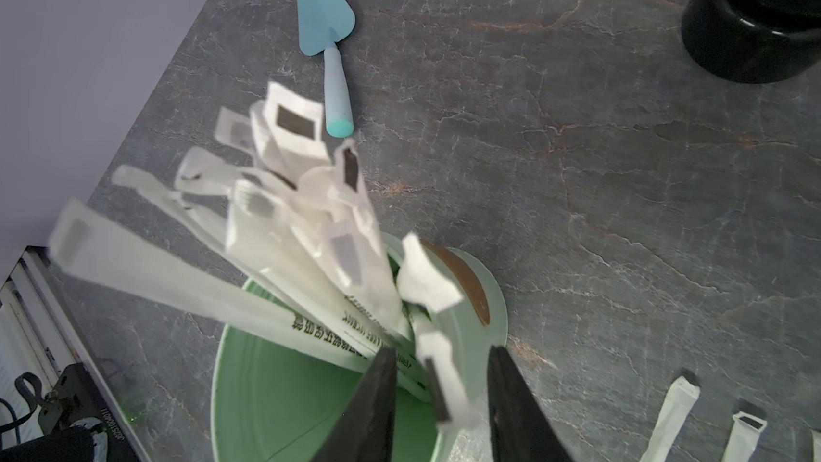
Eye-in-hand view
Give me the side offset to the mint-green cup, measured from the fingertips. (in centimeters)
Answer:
left by 7.7
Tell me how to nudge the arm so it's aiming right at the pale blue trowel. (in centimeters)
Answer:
left by 13.1 and up by 8.6
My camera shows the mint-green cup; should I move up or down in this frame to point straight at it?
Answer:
down
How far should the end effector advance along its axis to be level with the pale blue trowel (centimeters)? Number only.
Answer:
34.3
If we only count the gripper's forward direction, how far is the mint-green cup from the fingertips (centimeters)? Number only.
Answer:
3.5
